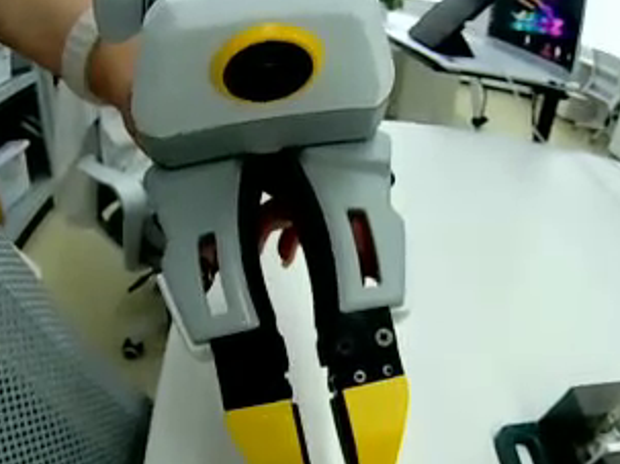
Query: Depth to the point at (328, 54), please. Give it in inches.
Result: About 4.1 inches.
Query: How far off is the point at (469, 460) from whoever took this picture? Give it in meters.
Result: About 0.185 meters.
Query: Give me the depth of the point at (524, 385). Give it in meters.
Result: About 0.228 meters.
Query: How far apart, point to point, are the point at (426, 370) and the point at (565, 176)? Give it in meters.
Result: About 0.444 meters.
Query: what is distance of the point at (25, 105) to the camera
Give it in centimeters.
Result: About 194.8 centimeters.
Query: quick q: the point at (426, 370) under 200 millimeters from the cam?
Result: No.
